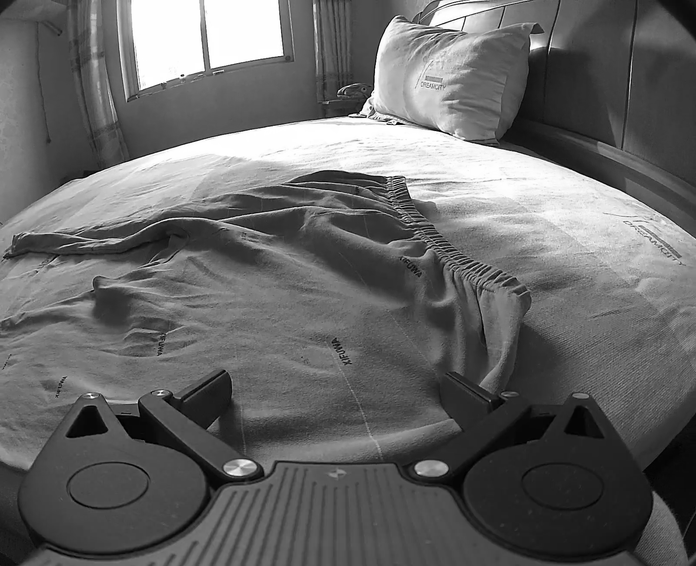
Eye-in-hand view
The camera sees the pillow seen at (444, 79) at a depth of 63.9 centimeters.
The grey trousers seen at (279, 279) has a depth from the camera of 22.6 centimeters.
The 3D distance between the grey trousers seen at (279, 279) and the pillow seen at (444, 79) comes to 74.2 centimeters.
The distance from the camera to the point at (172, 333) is 18.9 centimeters.
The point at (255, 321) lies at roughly 19.3 centimeters from the camera.
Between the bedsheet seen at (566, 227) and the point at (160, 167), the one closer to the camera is the bedsheet seen at (566, 227).
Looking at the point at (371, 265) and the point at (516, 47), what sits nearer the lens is the point at (371, 265).
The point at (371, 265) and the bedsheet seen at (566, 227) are 22.4 centimeters apart.
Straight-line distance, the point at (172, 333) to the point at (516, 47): 83.6 centimeters.
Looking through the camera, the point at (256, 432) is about 13.2 centimeters away.
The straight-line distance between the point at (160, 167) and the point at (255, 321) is 79.6 centimeters.
